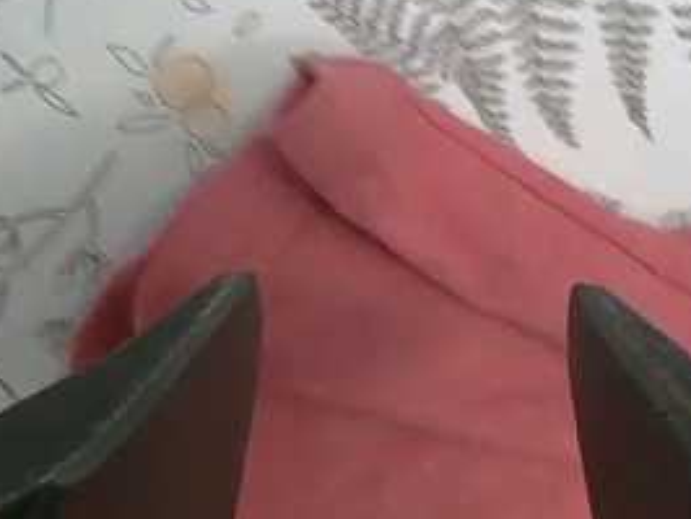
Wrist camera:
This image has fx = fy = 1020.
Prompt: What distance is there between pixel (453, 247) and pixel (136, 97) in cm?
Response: 7.9 cm

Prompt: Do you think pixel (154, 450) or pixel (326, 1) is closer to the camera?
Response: pixel (154, 450)

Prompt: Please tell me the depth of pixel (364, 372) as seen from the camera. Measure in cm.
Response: 22.3 cm

